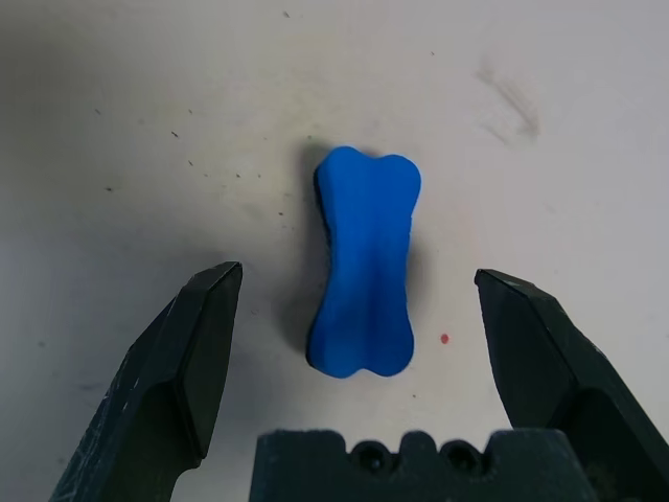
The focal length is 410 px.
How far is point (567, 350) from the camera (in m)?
0.08
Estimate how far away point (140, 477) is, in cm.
6.9
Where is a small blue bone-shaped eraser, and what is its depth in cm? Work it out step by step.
Location: (367, 275)
Edge pixels: (359, 369), (369, 155)
Span in the image = sqrt((369 - 359)^2 + (369 - 155)^2) = 214 px
Physical span: about 6.5 cm
Depth = focal length * physical span / span in the image = 410 * 6.5 / 214 = 12.5 cm
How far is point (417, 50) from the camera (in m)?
0.15
